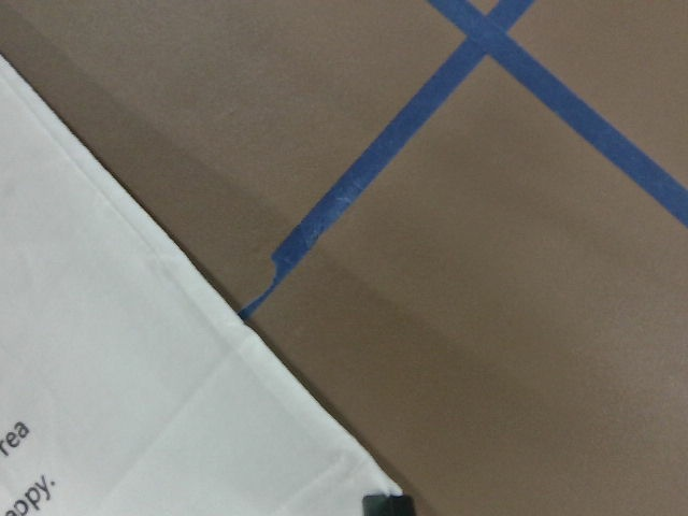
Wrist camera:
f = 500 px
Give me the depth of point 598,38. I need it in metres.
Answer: 0.186
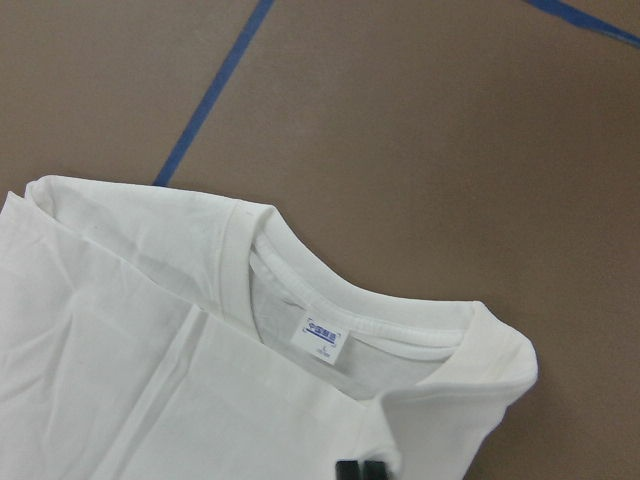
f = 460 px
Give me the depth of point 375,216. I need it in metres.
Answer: 0.302
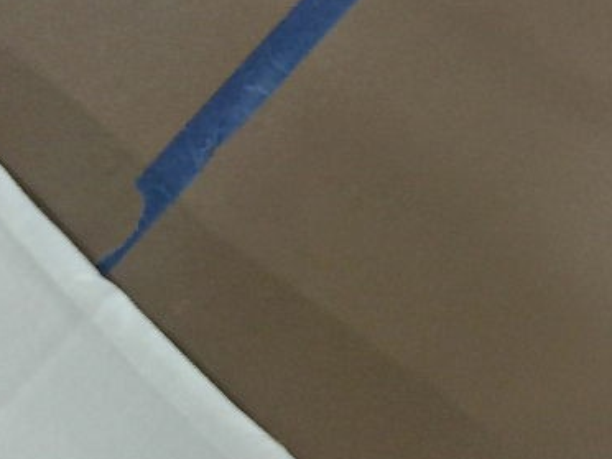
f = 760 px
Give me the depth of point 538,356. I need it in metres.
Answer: 0.179
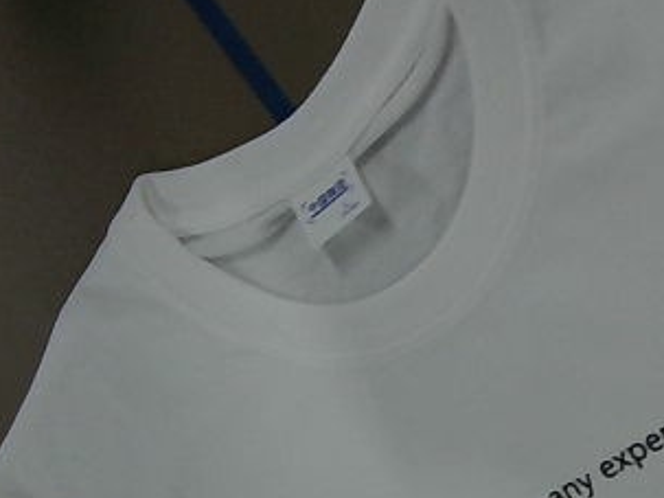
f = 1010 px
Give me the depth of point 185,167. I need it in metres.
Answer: 0.399
